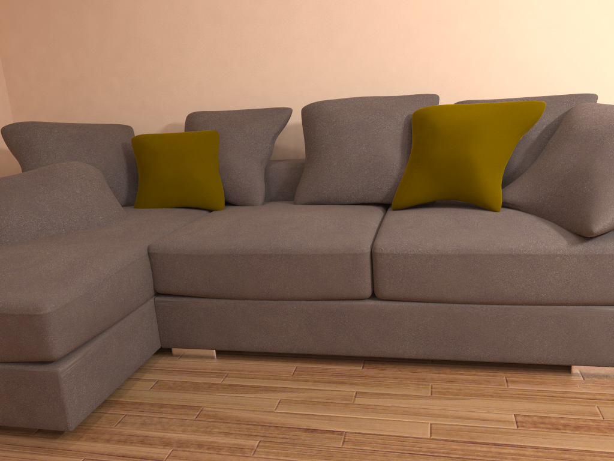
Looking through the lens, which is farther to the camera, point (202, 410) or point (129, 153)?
point (129, 153)

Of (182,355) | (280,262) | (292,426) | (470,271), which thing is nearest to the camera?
(292,426)

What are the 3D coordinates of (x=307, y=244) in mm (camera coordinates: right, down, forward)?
(1, 56, 2190)

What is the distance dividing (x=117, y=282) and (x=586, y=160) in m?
1.91

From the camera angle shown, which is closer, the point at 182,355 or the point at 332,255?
the point at 332,255

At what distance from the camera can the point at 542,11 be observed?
3.04m

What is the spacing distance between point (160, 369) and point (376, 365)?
96cm

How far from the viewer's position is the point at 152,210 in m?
2.97

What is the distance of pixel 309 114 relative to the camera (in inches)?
118

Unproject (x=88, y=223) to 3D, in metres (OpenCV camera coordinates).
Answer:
(-1.07, -0.03, 2.59)

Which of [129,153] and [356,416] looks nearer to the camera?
[356,416]

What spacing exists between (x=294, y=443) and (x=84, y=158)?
2.13 meters

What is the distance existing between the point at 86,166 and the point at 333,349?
1.67 meters

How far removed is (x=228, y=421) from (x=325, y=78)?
226 cm

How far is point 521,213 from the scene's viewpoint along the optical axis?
2284 mm

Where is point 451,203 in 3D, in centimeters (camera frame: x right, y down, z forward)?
(71, -13, 263)

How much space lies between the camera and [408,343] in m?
2.18

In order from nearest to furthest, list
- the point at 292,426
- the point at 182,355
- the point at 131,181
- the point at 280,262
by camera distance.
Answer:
the point at 292,426 → the point at 280,262 → the point at 182,355 → the point at 131,181

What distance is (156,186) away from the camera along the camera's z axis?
303cm

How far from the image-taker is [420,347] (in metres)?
2.18

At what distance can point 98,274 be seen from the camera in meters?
2.05

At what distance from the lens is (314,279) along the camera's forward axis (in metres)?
2.20

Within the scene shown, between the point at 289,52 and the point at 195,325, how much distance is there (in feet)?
6.29
